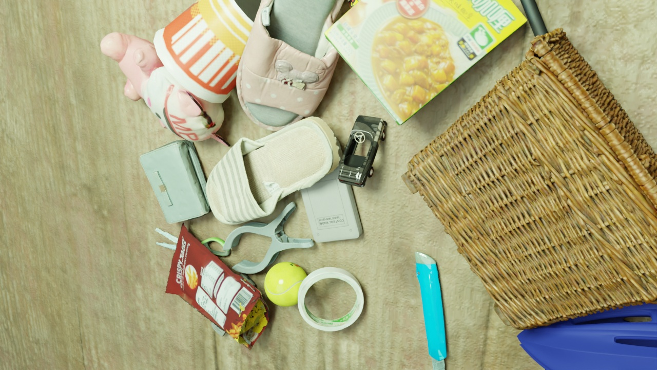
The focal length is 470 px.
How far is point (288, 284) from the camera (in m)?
0.67
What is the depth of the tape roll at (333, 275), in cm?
66.7
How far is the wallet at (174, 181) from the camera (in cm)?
77.5
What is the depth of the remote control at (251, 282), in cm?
80.0
